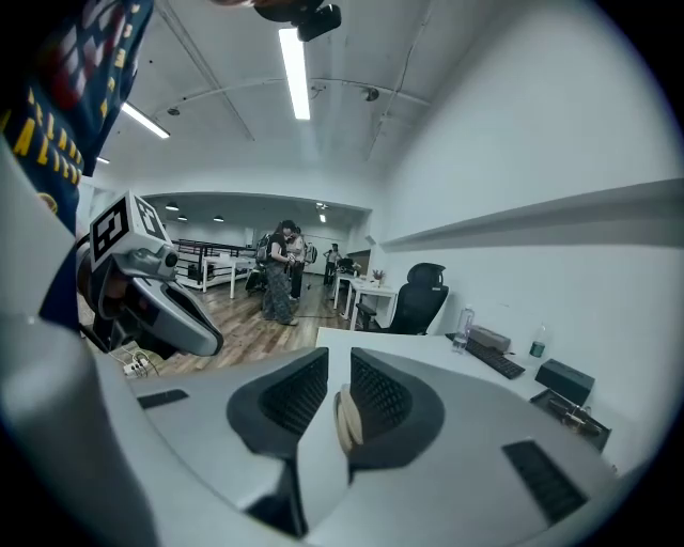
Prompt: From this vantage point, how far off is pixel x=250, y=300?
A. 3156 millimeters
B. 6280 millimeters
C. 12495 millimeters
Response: A.

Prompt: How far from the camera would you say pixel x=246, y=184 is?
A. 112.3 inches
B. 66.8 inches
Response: A.

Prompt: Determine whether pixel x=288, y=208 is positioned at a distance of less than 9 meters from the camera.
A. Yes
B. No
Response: A.

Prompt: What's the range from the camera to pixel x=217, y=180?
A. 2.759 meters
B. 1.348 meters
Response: A.

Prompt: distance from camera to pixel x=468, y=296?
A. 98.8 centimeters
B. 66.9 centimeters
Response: A.

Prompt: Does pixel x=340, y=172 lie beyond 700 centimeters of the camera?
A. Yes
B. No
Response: B.

